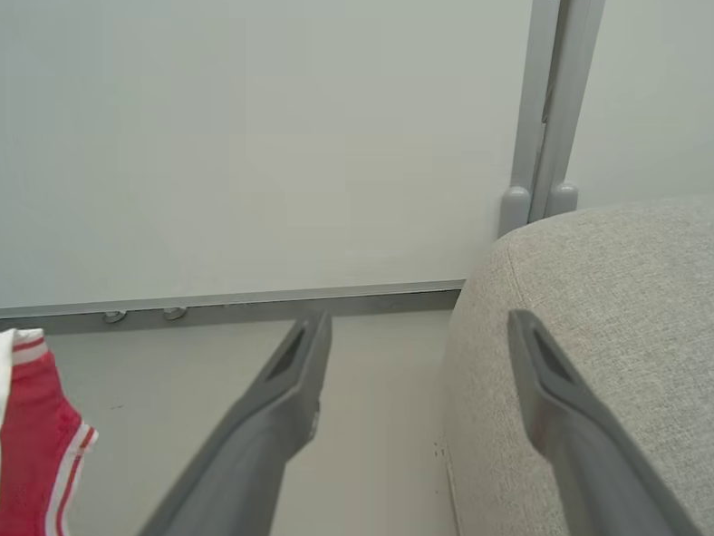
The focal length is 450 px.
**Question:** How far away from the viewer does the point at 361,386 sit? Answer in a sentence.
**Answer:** It's roughly 0.615 m from the lens.

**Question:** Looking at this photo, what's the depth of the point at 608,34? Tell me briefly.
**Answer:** Approximately 0.482 m.

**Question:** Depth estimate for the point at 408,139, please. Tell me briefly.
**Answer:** Roughly 0.556 m from the viewpoint.

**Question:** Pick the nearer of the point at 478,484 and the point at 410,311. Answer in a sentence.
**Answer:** The closer one is the point at 478,484.

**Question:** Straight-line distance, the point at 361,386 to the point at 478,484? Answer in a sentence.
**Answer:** It's about 0.361 m.

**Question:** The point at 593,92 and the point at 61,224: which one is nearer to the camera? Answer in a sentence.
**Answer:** Pretty sure it's the point at 593,92.

